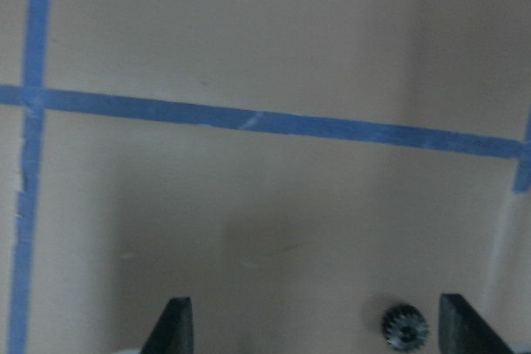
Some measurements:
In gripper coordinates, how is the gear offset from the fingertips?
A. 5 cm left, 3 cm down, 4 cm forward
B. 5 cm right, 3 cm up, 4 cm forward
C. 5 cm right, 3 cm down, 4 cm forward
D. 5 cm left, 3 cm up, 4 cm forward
C
